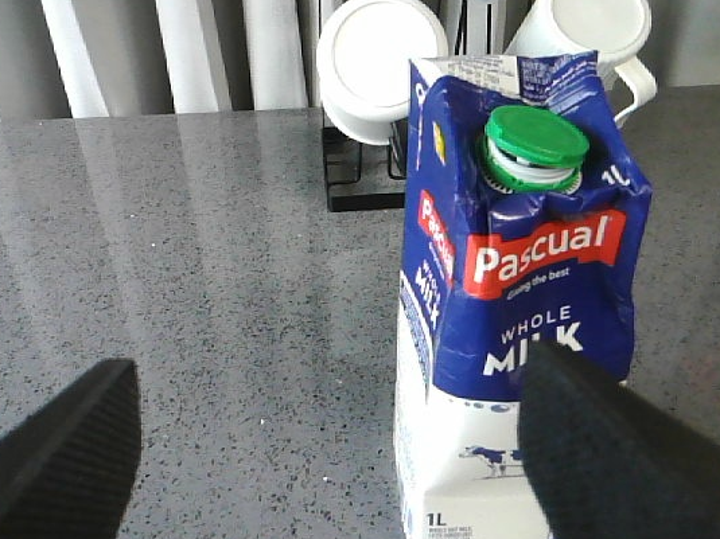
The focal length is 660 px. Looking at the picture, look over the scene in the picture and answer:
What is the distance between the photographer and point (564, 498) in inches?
3.80

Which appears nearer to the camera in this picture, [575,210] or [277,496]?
[575,210]

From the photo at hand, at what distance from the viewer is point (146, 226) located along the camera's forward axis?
0.51m

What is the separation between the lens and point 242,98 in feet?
2.28

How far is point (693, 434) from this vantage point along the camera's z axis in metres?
0.08

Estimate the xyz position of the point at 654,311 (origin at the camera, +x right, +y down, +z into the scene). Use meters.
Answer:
(0.183, 0.025, 0.421)

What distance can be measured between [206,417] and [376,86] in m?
0.23

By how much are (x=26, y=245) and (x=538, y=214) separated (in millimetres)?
426

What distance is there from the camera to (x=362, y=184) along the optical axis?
0.55m

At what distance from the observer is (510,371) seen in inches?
8.43

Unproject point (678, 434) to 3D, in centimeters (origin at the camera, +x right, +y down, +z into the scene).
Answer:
(3.8, 2.0, 8.2)

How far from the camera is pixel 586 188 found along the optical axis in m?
0.19

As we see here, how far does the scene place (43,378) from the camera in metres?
0.38

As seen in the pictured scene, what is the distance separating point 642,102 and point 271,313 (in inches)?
11.03

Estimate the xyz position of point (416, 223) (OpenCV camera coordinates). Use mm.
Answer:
(21, -17, 250)

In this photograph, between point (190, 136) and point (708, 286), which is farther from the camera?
point (190, 136)

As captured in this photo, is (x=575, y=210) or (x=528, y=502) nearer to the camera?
(x=575, y=210)

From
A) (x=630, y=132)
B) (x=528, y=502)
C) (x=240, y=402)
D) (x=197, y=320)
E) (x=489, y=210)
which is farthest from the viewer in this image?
(x=630, y=132)

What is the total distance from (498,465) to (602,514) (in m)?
0.17

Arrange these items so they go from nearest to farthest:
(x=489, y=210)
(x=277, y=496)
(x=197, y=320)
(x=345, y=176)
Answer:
(x=489, y=210), (x=277, y=496), (x=197, y=320), (x=345, y=176)

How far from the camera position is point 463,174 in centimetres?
19.1

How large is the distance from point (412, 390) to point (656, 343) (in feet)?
0.66
